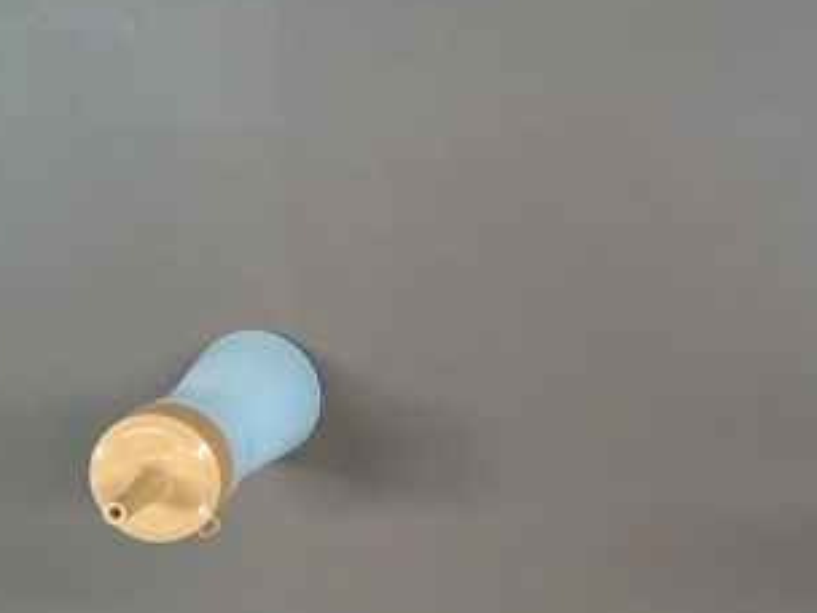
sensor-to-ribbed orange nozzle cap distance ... 40.6 cm.
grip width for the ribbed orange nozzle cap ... 5.4 cm.
